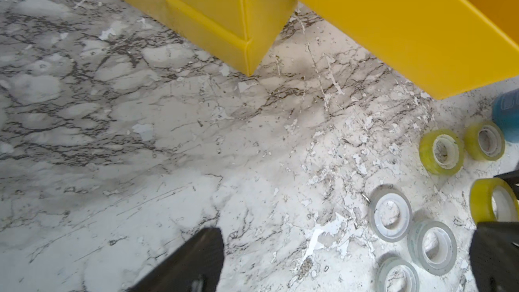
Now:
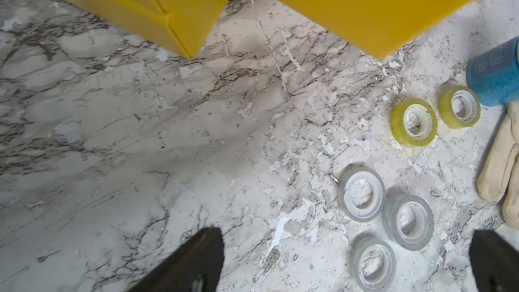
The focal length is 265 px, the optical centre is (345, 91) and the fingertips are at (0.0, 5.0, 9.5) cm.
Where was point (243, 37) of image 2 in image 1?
[294, 60]
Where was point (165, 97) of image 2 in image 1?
[224, 108]
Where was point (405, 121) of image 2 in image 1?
[433, 150]
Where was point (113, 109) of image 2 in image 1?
[181, 115]
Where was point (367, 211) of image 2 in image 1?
[394, 232]
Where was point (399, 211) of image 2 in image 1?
[424, 235]
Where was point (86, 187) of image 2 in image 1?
[153, 182]
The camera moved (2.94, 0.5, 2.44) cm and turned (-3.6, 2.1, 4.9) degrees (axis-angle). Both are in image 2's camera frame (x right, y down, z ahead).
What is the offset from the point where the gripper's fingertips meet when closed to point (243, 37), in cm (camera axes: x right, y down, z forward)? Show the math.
Match in image 1: (294, 60)
Lens distortion: small
Without the rotation = (294, 60) rotated by (3.6, -2.1, -4.9) degrees = (280, 48)
Parallax in x = 280 - 243 = 37 px
Pixels from centre = 280 - 345 = -65 px
Depth = (focal length * move right - pixels from centre * move ahead) / parallax = (265 * 2.94 - (-65) * 2.44) / 37 = (779.1 - (-158.6)) / 37 = 937.7 / 37 = 25.3 cm
Right of the camera: about -9.8 cm
Down from the camera: about -4.8 cm
Offset = (right, down, depth) - fingertips = (-9.8, -4.8, 25.3) - (0.0, 5.0, 9.5) = (-9.8, -9.8, 15.8) cm
Would the fingertips close on that exact spot? no
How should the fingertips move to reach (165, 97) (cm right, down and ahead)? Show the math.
Match in image 1: (224, 108)
Lens distortion: small
Without the rotation = (224, 108) rotated by (3.6, -2.1, -4.9) degrees = (214, 102)
Parallax in x = 214 - 165 = 49 px
Pixels from centre = 214 - 345 = -131 px
Depth = (focal length * move right - pixels from centre * move ahead) / parallax = (265 * 2.94 - (-131) * 2.44) / 49 = (779.1 - (-319.64)) / 49 = 1098.74 / 49 = 22.4 cm
Right of the camera = (x - centre x) * depth / focal length = (165 - 345) * 22.4 / 265 = -15.2 cm
Down from the camera = (y - centre y) * depth / focal length = (97 - 91) * 22.4 / 265 = 0.5 cm
Offset = (right, down, depth) - fingertips = (-15.2, 0.5, 22.4) - (0.0, 5.0, 9.5) = (-15.2, -4.5, 12.9) cm
Would the fingertips close on that exact spot? no
